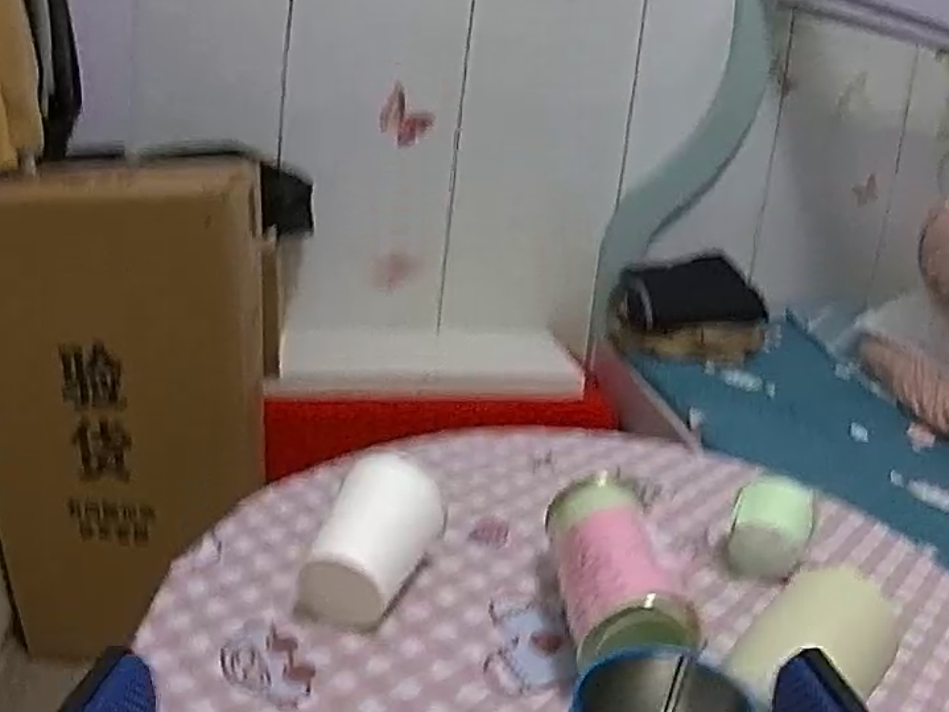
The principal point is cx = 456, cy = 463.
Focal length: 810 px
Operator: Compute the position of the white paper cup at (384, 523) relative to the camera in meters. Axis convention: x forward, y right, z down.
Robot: (0.457, -0.045, 0.054)
